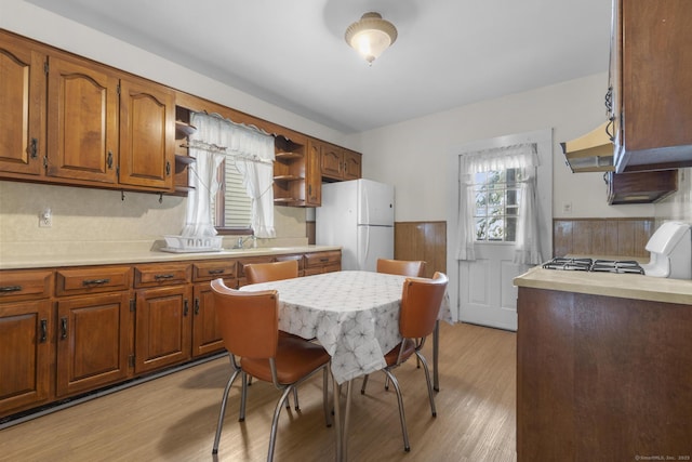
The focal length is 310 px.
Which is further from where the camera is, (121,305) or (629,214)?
(629,214)

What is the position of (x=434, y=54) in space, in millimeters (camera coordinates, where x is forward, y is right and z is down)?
(2711, 771, -1542)

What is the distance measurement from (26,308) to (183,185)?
1435mm

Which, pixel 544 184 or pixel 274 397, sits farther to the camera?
pixel 544 184

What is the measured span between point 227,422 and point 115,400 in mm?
827

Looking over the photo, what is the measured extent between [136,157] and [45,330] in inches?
51.0

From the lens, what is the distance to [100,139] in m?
2.21

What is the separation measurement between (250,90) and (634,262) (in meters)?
3.63

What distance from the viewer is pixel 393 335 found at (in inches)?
59.1

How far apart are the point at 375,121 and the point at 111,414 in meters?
4.07

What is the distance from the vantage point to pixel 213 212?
10.4 feet

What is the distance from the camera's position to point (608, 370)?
1.10 metres

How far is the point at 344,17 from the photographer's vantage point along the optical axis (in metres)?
2.25

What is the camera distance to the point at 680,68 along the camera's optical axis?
0.96m

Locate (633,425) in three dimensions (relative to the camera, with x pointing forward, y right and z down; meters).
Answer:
(1.05, 0.98, 0.66)

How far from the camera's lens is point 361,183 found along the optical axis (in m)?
3.86

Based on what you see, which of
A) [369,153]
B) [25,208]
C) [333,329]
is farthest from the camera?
[369,153]

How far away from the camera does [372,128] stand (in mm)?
4645

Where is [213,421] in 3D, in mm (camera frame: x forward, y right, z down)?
(1770, -756, 1087)

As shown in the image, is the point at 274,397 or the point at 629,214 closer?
the point at 274,397

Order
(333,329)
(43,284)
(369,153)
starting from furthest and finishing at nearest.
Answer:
1. (369,153)
2. (43,284)
3. (333,329)

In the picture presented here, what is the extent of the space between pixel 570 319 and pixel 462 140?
3.08 m

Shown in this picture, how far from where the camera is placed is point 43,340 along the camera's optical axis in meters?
1.79
